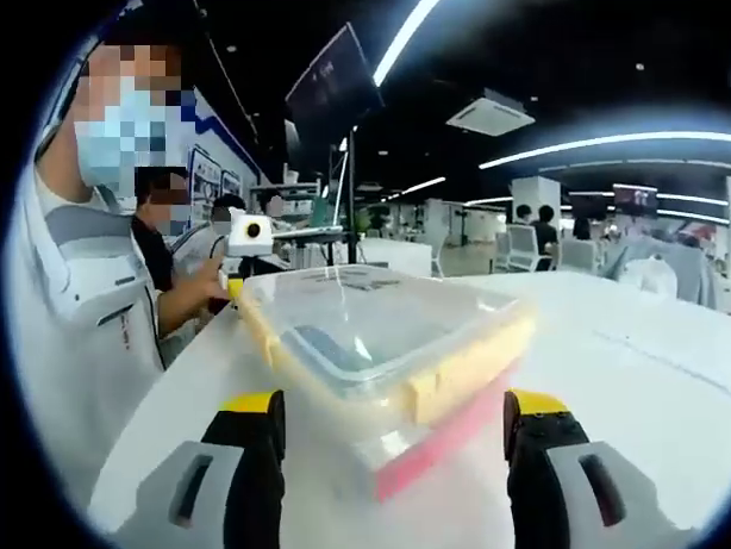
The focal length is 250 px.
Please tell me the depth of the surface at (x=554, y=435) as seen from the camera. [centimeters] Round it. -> around 6 cm
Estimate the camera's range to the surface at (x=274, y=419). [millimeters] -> around 82 mm
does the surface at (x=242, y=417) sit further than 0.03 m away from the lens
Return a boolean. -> true
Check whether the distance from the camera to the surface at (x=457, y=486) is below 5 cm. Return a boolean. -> false
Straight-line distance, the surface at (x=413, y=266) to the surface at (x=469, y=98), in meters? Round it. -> around 2.37 m
